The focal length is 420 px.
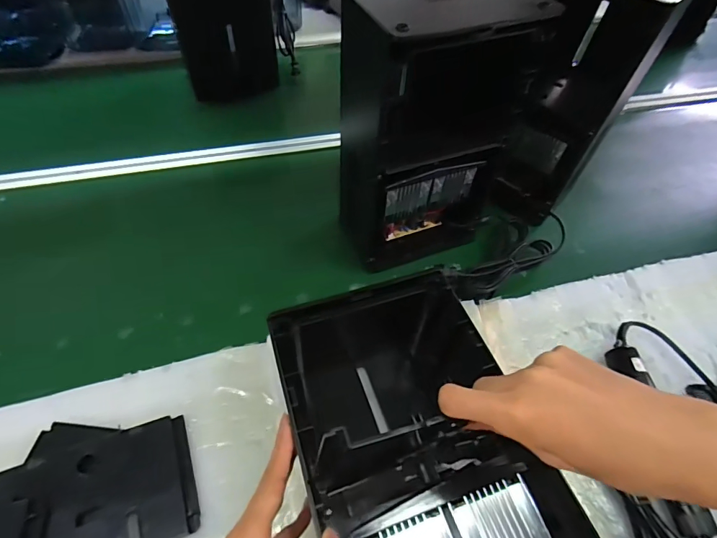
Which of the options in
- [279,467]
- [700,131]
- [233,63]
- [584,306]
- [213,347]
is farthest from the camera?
[700,131]

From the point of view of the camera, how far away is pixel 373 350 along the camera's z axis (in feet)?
2.21

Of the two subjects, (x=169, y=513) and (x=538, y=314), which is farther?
(x=538, y=314)

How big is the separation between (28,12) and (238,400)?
1292 mm

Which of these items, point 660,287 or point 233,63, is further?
point 233,63

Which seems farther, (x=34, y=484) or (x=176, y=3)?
(x=176, y=3)

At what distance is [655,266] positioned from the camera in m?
0.67

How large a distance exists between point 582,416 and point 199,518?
38.4cm

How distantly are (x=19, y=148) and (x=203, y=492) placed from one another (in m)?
1.15

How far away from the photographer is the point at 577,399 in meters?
0.25

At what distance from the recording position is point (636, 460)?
236mm

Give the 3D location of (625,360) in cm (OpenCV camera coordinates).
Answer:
(33.3, 11.4, 53.3)

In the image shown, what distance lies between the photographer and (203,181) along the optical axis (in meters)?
0.84

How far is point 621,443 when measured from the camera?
0.24m

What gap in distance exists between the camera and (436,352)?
1.651 ft

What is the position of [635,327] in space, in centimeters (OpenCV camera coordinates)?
(37.8, 7.8, 58.3)

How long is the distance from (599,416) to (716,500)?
0.227ft

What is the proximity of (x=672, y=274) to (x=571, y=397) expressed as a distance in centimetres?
55.9

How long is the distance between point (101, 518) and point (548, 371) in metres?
0.43

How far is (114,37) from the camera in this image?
1059mm

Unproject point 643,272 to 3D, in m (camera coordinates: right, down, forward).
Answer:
(0.440, 0.004, 0.659)

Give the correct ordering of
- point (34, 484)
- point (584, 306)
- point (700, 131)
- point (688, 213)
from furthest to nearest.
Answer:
point (700, 131), point (688, 213), point (584, 306), point (34, 484)

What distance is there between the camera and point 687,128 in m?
1.04
